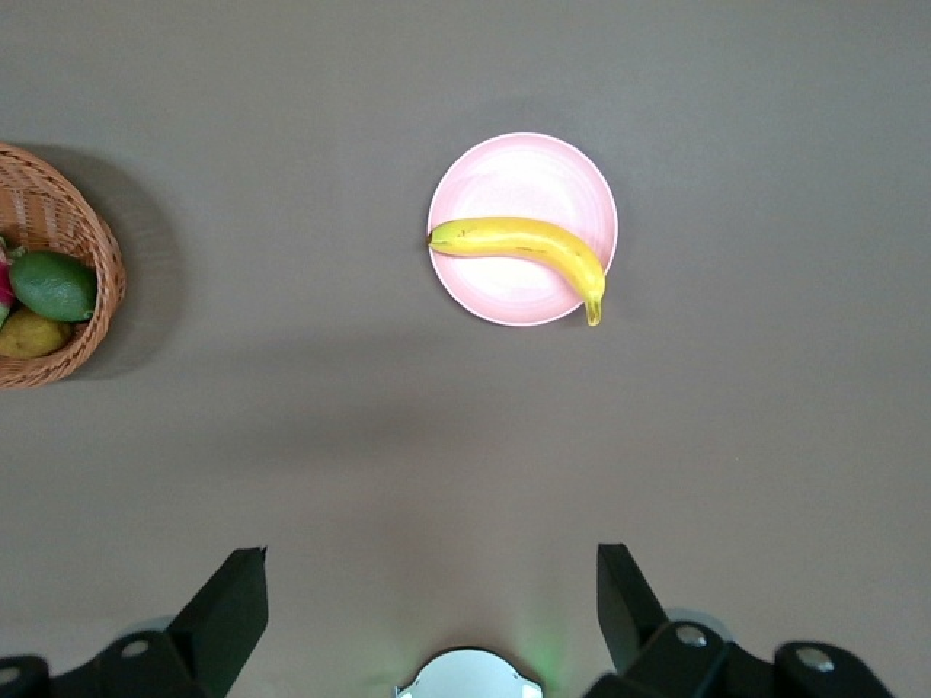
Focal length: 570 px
Determine the displacement, expressed in the gripper frame, that brings the fingertips to the banana.
a: left 1.5 in, then up 5.0 in, then forward 16.7 in b: left 1.5 in, then down 5.0 in, then forward 16.7 in c: right 1.5 in, then down 5.0 in, then forward 16.7 in d: right 1.5 in, then up 5.0 in, then forward 16.7 in
Answer: d
